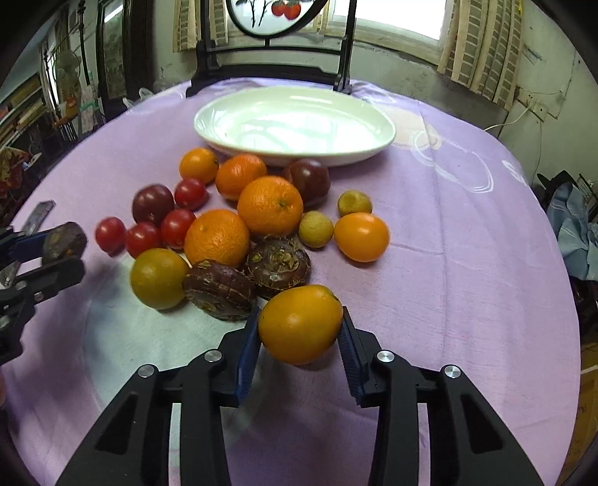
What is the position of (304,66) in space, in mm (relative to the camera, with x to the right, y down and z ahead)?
(8, -389, 359)

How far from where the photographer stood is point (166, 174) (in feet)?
0.70

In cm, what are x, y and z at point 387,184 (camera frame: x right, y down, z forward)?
(9.2, -7.4, 22.2)

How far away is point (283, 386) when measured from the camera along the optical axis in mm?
113

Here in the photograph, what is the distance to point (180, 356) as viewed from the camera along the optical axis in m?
0.12

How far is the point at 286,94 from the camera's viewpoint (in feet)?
1.06

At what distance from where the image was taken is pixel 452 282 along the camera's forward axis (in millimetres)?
156

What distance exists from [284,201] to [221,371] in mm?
110

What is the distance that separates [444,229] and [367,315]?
0.12 m

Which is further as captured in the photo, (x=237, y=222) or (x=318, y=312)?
(x=237, y=222)

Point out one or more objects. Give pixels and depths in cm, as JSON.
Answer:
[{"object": "empty white oval plate", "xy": [378, 148], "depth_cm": 19.9}, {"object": "cloth", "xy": [150, 337], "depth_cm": 12.1}, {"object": "yellow-orange fruit", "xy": [300, 324], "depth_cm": 9.6}]

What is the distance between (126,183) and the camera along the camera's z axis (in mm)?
207

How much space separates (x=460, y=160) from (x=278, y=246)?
0.32 meters

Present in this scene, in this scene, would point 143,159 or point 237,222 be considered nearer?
point 237,222

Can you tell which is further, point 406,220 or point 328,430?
point 406,220

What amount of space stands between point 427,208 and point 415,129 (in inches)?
7.81

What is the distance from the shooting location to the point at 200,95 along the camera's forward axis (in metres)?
0.38

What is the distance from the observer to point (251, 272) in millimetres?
135
